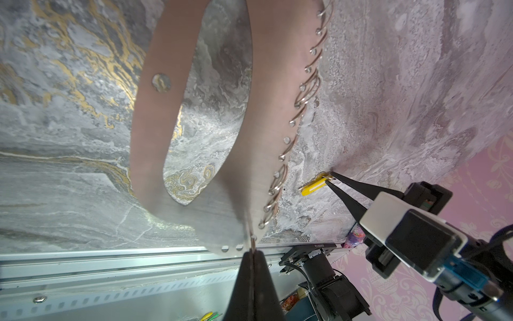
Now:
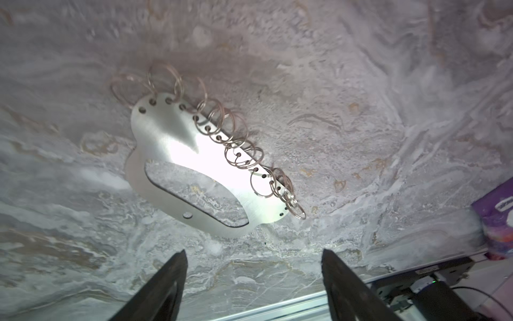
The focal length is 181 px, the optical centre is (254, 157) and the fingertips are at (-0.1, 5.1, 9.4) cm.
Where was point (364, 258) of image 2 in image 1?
[307, 226]
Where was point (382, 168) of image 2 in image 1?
[363, 170]
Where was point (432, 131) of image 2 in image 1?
[387, 162]
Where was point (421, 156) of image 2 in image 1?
[375, 172]
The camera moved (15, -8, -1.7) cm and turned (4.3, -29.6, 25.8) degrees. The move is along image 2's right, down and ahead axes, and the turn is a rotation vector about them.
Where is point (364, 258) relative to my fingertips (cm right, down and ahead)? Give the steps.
Match in image 1: (307, 226)
Lens distortion: small
With the camera's turn undone = (307, 226) rotated by (-4.3, 29.6, -25.8) degrees = (491, 204)
Shift in x = 491 - 364 = 127 px
Pixels from centre = 491 - 254 = 237 px
Depth = (focal length × move right - pixels from centre × move ahead) / shift = (181 × 15 - 237 × (-1.7)) / 127 = (2715 - (-402.9)) / 127 = 3117.9 / 127 = 24.6 cm
Right of the camera ≈ 15.0 cm
Down from the camera ≈ 12.9 cm
Offset = (right, down, depth) - fingertips = (15.0, 12.9, 24.6) - (-0.1, 5.1, 9.4) = (15.1, 7.8, 15.2) cm
If I closed now, would that point be between the fingertips? no
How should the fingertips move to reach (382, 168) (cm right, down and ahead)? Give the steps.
Match in image 1: (363, 170)
Lens distortion: small
With the camera's turn undone = (363, 170) rotated by (-4.3, 29.6, -25.8) degrees = (563, 82)
Shift in x = 563 - 382 = 181 px
Pixels from centre = 563 - 254 = 309 px
Depth = (focal length × move right - pixels from centre × move ahead) / shift = (181 × 15 - 309 × (-1.7)) / 181 = (2715 - (-525.3)) / 181 = 3240.3 / 181 = 17.9 cm
Right of the camera ≈ 12.8 cm
Down from the camera ≈ 1.0 cm
Offset = (right, down, depth) - fingertips = (12.8, 1.0, 17.9) - (-0.1, 5.1, 9.4) = (12.9, -4.1, 8.5) cm
If I closed now, would that point be between the fingertips? no
